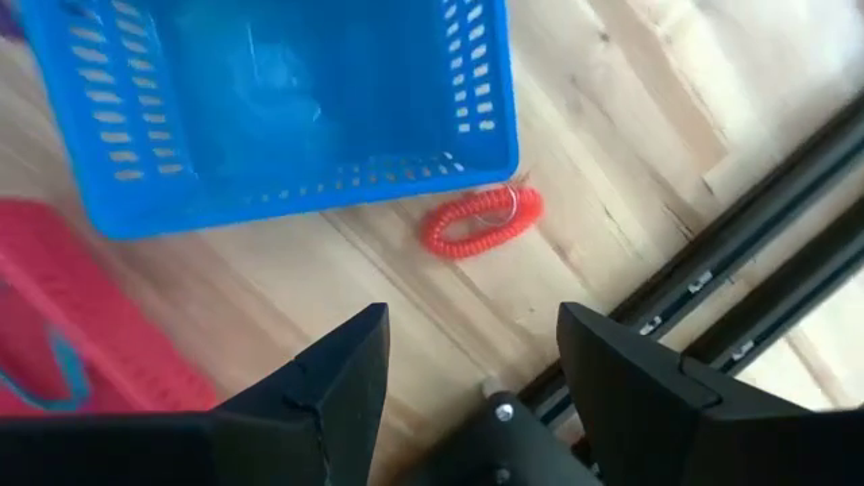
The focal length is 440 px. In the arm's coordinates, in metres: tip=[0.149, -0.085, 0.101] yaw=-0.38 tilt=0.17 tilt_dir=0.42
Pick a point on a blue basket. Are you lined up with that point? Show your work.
Blue basket: at (284, 108)
Going straight down, the gripper lands at: (433, 225)
Offset right in the image: about -0.070 m
Offset up in the image: about 0.056 m
Image right, in the arm's axes = (cos(yaw), sin(yaw)) = (cos(-0.38), sin(-0.38)) = (0.929, -0.371)
Image up, in the arm's axes = (-sin(yaw), cos(yaw)) = (0.371, 0.929)
Move = offset right * image right + offset up * image up = -0.070 * (0.929, -0.371) + 0.056 * (0.371, 0.929) = (-0.044, 0.078) m
New position = tip + move = (0.149, -0.085) + (-0.044, 0.078) = (0.105, -0.007) m
Length of the move = sqrt((-0.044)^2 + 0.078^2) = 0.090 m
Lined up (within 0.02 m)? 0.090 >= 0.02, so no
